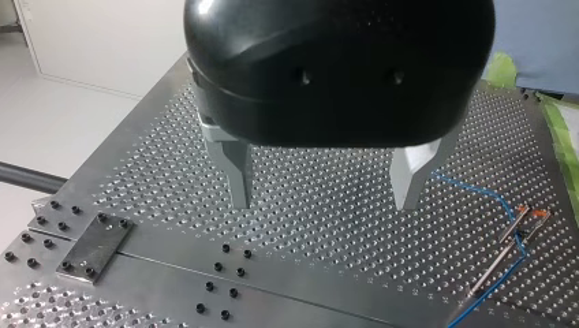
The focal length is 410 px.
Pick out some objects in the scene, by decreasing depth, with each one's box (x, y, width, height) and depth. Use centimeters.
green tape: [485, 52, 33, 37], 105.4 cm
metal plate: [30, 60, 549, 267], 60.6 cm

